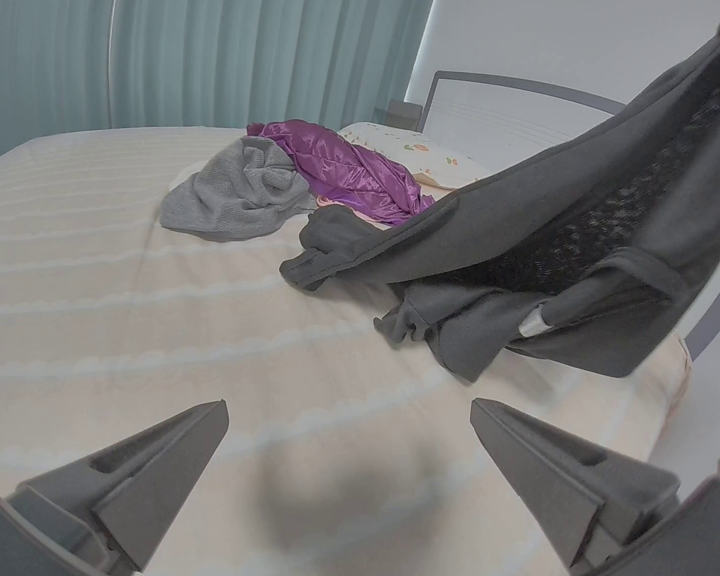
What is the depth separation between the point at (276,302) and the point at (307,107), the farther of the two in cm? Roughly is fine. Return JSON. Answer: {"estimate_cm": 104}
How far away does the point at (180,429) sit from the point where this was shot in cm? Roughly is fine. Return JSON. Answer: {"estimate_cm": 7}
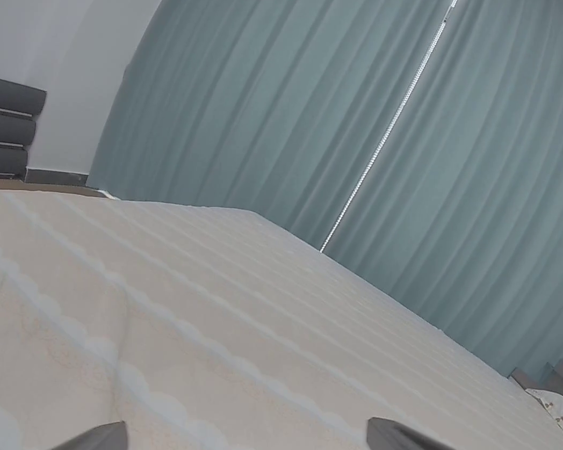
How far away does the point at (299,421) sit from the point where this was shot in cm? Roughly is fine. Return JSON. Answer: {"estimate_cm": 17}
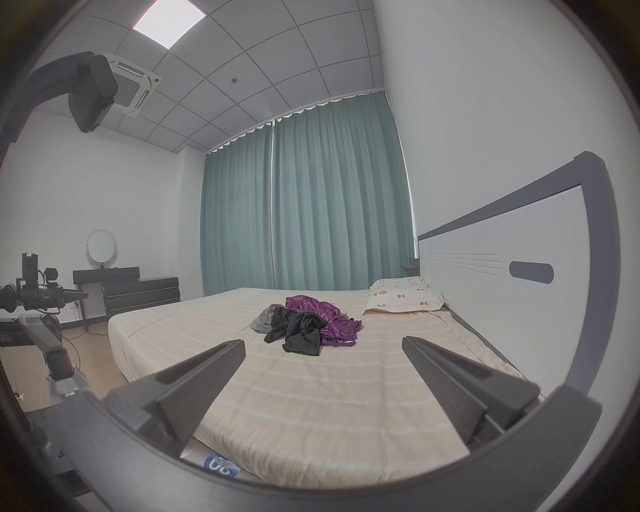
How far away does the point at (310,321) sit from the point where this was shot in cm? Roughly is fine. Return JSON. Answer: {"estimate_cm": 68}
